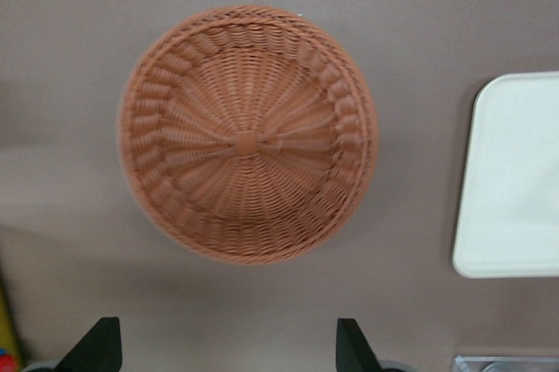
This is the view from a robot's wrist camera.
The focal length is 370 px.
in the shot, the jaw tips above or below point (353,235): Below.
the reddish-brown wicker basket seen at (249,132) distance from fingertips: 317 mm.
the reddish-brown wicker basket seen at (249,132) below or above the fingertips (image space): Above.
